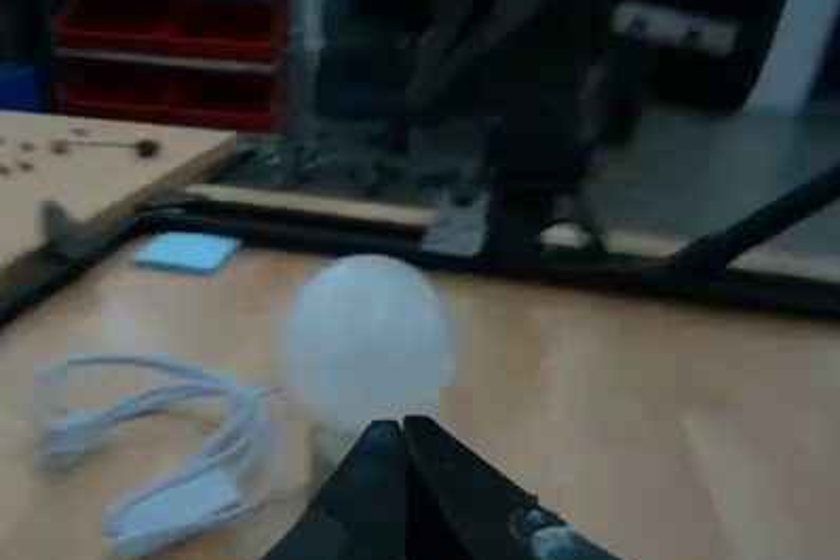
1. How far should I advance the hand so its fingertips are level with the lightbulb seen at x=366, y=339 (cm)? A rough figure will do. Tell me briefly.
The lightbulb seen at x=366, y=339: 12 cm.
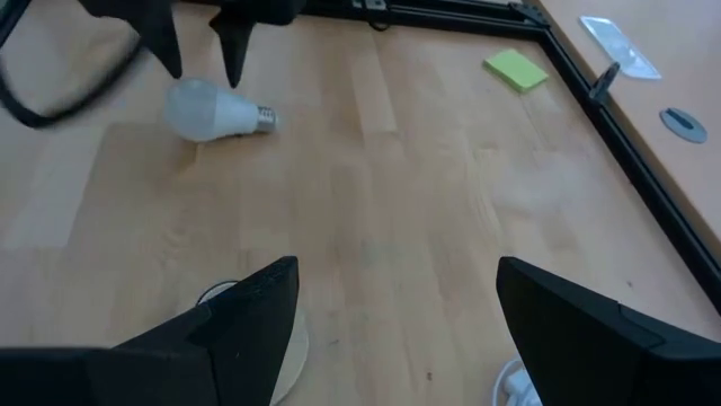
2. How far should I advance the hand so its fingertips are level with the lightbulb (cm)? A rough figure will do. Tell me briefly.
The lightbulb: 23 cm.
